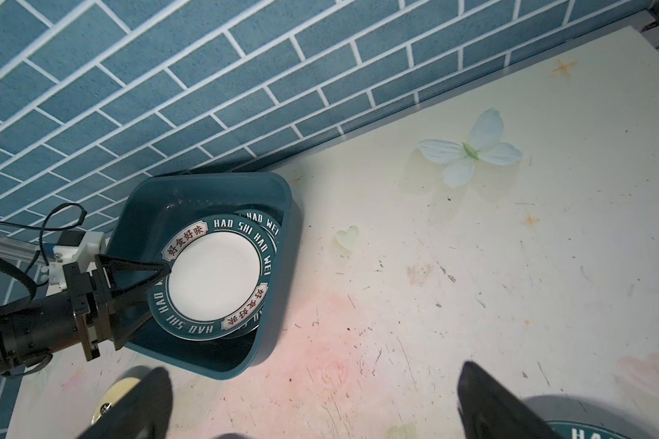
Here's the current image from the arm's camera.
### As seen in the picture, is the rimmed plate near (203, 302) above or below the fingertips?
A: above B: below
A

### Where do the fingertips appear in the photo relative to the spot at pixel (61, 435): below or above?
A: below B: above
B

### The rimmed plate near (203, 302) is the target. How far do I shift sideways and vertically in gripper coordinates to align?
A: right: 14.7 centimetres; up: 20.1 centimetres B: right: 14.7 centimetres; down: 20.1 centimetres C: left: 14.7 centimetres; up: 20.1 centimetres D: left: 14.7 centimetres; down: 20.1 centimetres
D

